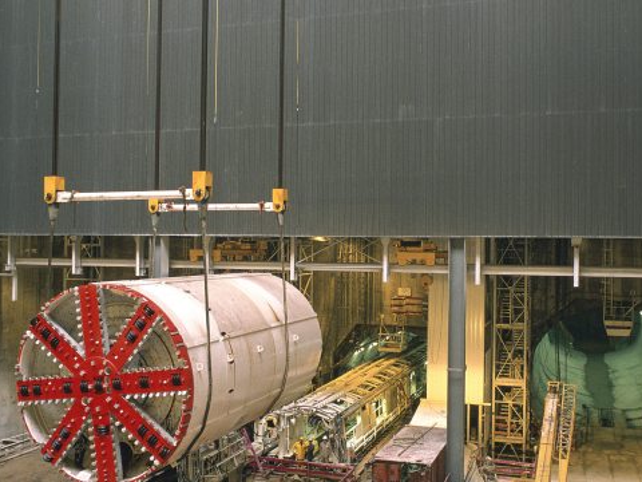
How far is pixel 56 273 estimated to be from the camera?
90.7ft

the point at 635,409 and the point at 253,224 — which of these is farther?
the point at 635,409

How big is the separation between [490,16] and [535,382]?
20557mm

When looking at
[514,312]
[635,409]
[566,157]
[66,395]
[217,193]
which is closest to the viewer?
[66,395]

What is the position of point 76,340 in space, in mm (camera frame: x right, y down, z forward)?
(-3787, 1546, 10321)

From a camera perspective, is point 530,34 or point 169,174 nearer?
point 530,34

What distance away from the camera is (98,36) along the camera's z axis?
20835 millimetres

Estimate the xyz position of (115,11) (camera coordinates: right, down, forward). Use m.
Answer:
(-6.36, -7.10, 20.61)

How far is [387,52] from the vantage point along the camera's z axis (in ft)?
59.1

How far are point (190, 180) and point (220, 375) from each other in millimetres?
10872

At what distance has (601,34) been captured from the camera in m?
16.5

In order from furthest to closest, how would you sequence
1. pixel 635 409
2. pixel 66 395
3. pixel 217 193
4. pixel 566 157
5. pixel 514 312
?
pixel 635 409, pixel 514 312, pixel 217 193, pixel 566 157, pixel 66 395

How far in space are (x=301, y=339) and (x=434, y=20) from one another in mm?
9626

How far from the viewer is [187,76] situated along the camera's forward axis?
19.8m

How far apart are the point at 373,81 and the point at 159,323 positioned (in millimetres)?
10778

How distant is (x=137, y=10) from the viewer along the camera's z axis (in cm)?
2035

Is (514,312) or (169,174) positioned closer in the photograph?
(169,174)

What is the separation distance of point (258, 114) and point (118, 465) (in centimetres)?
1166

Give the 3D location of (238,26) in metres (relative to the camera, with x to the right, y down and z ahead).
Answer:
(-2.40, -6.26, 19.45)

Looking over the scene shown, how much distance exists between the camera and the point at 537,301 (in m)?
26.4

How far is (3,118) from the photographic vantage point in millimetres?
21776

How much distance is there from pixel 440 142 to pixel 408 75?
2.01m

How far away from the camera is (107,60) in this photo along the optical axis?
68.0ft
